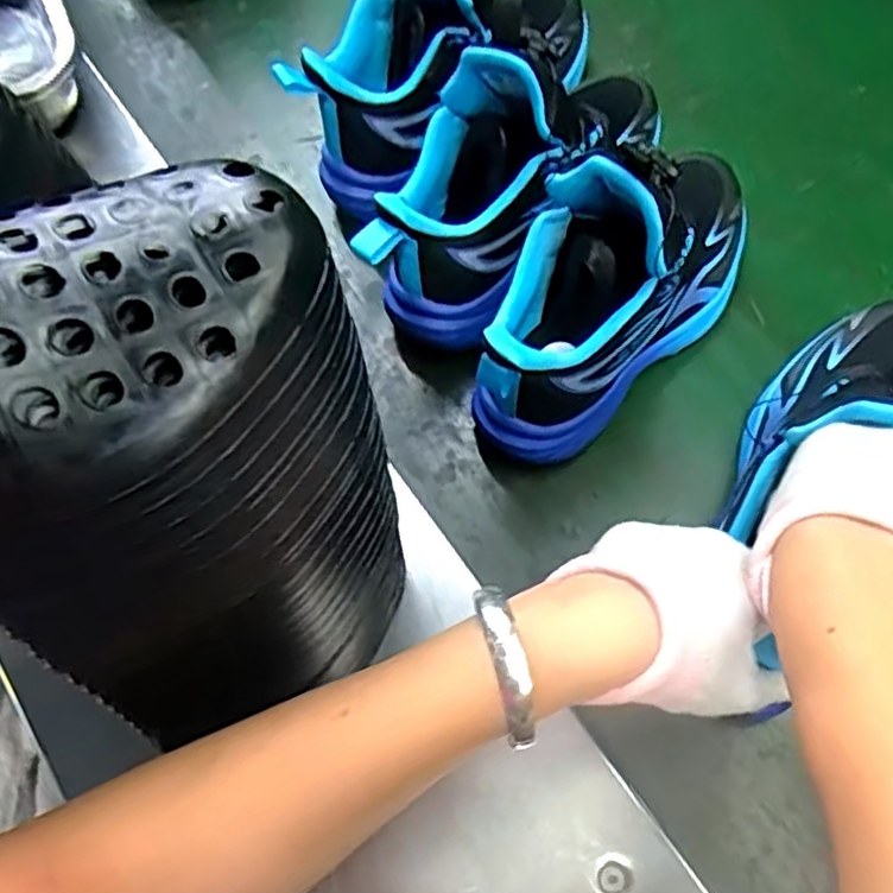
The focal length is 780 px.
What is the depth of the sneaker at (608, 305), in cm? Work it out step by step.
Opposite edges: (672, 157), (545, 465)
Physical span across the view ≈ 18.6 cm
Span in the image = √((672 − 545)² + (465 − 157)²) = 333 px
Depth = focal length × physical span / span in the image = 780 × 18.6 / 333 = 43.6 cm
